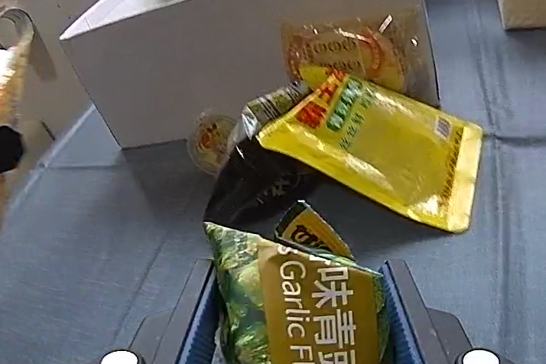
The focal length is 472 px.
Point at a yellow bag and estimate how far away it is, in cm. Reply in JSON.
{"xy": [381, 150], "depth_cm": 26.6}
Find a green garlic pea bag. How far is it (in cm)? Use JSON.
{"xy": [304, 357], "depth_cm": 9.2}
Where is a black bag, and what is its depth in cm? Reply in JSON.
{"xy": [259, 175], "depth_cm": 26.5}
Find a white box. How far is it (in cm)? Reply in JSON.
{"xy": [244, 51], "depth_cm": 32.9}
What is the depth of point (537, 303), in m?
0.195
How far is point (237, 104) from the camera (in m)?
0.362
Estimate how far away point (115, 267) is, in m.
0.300
